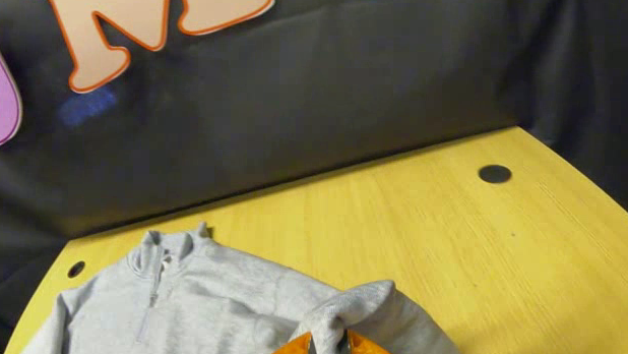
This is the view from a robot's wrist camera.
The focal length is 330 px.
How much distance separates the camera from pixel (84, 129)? approximately 48.5 cm
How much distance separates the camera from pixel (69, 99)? approximately 44.4 cm
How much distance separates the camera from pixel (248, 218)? approximately 55.0 cm
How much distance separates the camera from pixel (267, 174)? approximately 57.8 cm
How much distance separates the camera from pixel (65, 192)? approximately 54.9 cm
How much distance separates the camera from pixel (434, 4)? approximately 42.4 cm
